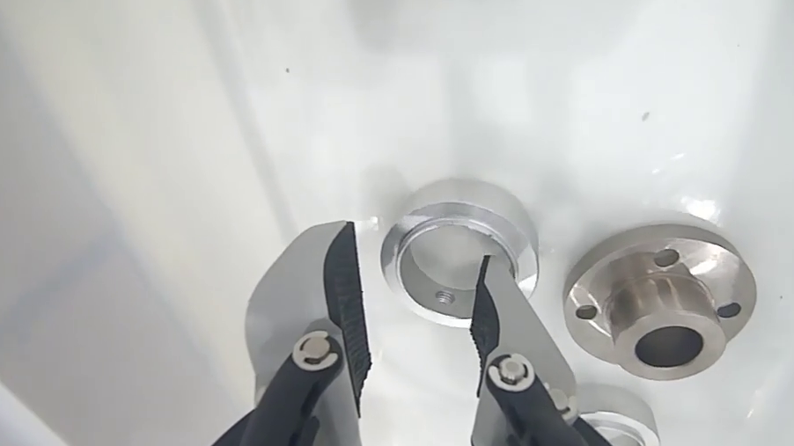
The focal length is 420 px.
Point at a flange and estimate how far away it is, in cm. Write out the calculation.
Pixel: (659, 303)
Endpoints: (592, 247), (726, 347)
Size in the image = √((726 - 592)² + (347 - 247)²) = 167 px
Actual size ≈ 4.6 cm
Distance from the camera = focal length · actual size / size in the image = 420 · 4.6 / 167 = 11.6 cm
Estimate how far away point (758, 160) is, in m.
0.107
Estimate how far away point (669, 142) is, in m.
0.109
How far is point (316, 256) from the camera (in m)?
0.104
